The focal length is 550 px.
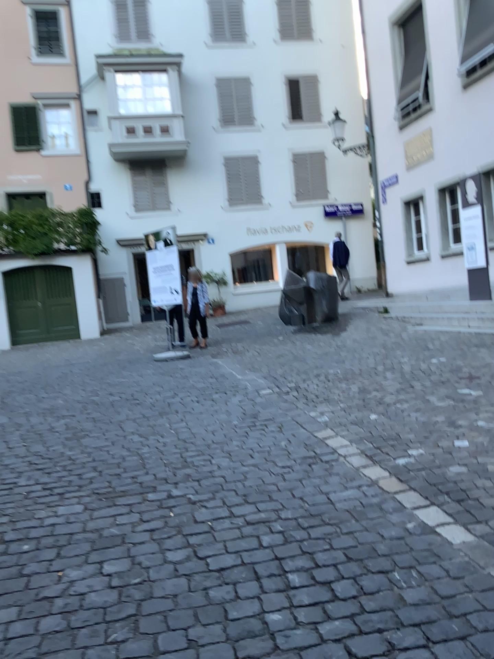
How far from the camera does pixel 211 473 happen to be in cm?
351

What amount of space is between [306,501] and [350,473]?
45 cm

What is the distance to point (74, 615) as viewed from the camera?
6.98ft

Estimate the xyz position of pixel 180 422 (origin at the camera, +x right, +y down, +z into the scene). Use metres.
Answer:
(-0.58, 0.87, 4.78)

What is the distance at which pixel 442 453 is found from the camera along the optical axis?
3.43m

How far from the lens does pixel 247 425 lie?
455 cm

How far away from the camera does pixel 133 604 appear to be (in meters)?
2.16

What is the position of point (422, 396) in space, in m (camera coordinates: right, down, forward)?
(1.50, 0.63, 4.66)

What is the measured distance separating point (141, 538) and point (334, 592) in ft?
3.36

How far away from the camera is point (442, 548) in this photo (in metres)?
2.38

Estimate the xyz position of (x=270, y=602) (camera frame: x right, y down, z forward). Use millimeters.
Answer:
(94, 1085, 2119)

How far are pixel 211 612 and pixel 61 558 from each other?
0.87 m

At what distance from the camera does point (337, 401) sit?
489cm

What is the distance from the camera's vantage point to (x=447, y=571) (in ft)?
7.25

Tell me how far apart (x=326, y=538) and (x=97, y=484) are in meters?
1.61

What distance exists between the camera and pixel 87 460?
3.95m

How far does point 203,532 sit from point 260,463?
3.20ft
